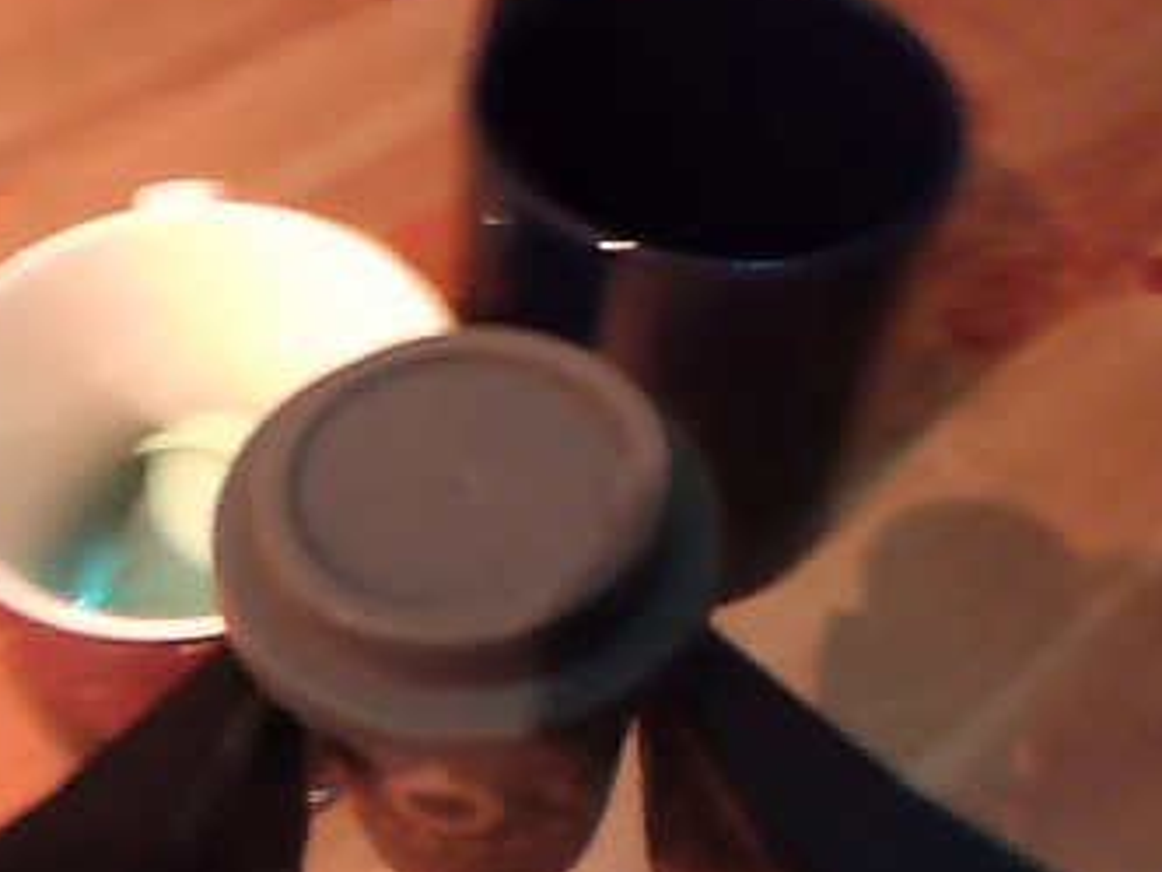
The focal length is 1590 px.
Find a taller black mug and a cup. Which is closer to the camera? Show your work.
Taller black mug: pixel (715, 141), depth ~ 31.1 cm
Cup: pixel (85, 393), depth ~ 27.8 cm
Depths: 27.8 < 31.1
Closer to the camera: cup
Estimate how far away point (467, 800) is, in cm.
10.4
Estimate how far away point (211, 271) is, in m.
0.270
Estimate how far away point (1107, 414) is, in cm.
33.9
